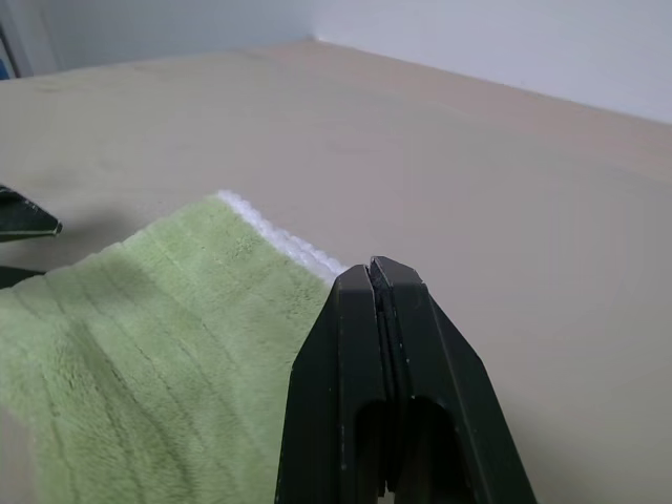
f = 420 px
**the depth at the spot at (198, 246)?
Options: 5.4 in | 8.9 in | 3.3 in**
8.9 in

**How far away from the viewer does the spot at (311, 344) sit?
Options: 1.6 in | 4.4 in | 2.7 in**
2.7 in

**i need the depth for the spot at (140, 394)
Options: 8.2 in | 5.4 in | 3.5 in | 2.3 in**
5.4 in

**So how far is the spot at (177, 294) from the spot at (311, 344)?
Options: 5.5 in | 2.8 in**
5.5 in

